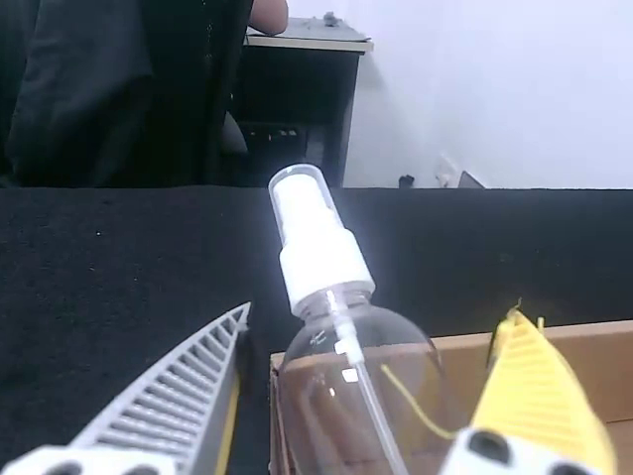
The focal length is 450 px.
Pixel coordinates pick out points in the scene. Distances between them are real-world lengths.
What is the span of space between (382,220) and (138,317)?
0.186 m

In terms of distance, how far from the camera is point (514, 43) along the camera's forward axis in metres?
1.020

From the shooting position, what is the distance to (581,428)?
82mm

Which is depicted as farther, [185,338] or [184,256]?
[184,256]

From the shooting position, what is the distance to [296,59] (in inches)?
64.07

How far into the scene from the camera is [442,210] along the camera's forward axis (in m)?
0.364

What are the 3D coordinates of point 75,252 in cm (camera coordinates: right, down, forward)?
(-14.3, 0.9, 26.6)

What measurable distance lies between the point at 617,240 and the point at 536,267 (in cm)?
9.3

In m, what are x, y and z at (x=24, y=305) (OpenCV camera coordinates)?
(-0.147, 0.034, 0.224)

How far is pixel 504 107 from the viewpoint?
1.062m

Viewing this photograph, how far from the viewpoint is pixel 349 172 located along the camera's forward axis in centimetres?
191.1

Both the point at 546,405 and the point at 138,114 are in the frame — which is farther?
the point at 138,114

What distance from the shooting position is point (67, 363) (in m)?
0.198

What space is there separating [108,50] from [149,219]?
8.13 inches

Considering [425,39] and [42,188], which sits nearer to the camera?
[42,188]

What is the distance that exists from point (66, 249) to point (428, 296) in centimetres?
21.7

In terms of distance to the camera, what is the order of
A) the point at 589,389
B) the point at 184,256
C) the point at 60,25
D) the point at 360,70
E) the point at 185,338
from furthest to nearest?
the point at 360,70 → the point at 60,25 → the point at 184,256 → the point at 185,338 → the point at 589,389

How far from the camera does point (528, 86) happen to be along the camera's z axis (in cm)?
98.1

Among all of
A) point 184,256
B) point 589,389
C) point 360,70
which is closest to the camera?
point 589,389

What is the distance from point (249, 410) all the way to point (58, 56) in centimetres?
37.0

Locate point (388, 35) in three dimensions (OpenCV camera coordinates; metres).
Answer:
(0.257, -0.725, 1.621)

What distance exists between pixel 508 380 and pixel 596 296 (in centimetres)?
23.3

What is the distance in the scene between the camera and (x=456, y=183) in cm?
127.0
